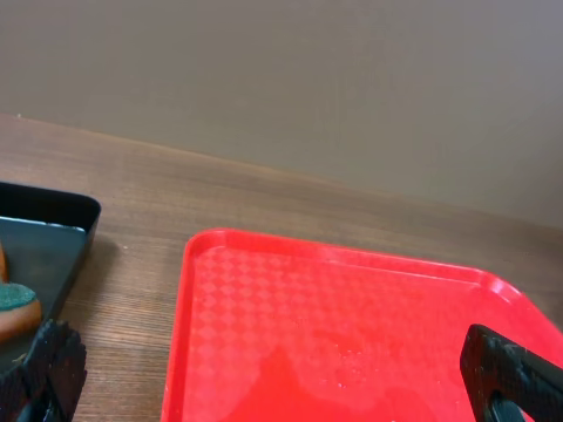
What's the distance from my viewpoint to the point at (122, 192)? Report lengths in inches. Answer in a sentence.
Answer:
The depth of the point at (122, 192) is 17.4 in.
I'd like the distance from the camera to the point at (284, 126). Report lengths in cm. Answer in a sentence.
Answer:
Relative to the camera, the point at (284, 126) sits at a depth of 59.8 cm.
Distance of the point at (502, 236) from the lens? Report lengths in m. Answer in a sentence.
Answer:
The point at (502, 236) appears at a camera distance of 0.644 m.
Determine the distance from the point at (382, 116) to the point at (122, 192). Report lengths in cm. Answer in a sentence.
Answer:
Going straight from the point at (382, 116) to the point at (122, 192) covers 40.8 cm.
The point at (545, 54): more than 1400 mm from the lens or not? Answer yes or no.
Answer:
no
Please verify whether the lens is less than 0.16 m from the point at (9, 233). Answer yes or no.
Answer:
no
